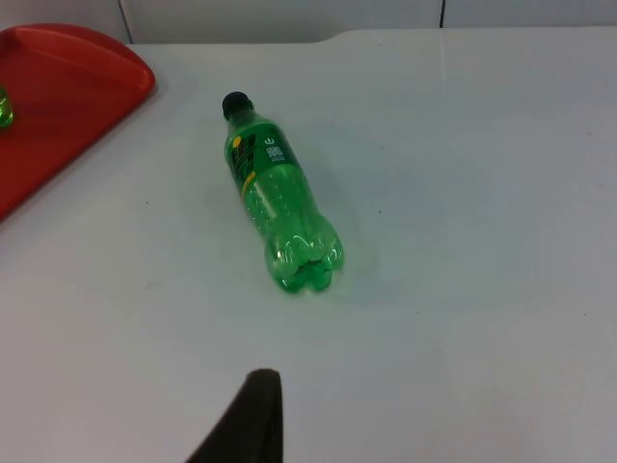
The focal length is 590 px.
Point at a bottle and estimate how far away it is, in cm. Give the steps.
Location: (303, 243)
Edge pixels: (245, 207), (305, 177)
Span in pixels = √((305 − 245)² + (207 − 177)²) = 67 px
True span ≈ 5.6 cm
Distance = focal length × true span / span in pixels = 590 × 5.6 / 67 = 49.3 cm
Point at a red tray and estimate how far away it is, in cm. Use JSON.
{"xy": [71, 81], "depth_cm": 68.0}
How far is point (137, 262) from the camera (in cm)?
50.4
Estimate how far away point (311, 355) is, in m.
0.435
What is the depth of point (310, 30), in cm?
73.6
